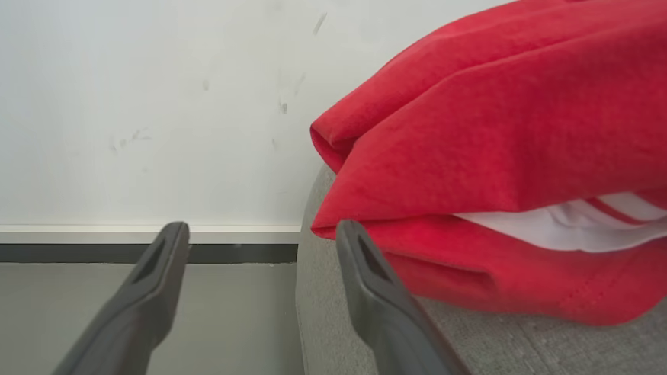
What's the depth of the spot at pixel 319,111 in this frame?
Answer:
44.5 cm.
Work out how far the spot at pixel 572,229 is from the camera's viewpoint.
Answer:
Around 12.7 cm.
How far from the spot at pixel 147,46 is the spot at pixel 572,229?
Answer:
Approximately 39.7 cm.
I'd like to know the distance between the spot at pixel 448,270 and the spot at pixel 63,216.
Answer:
My estimate is 51.7 cm.
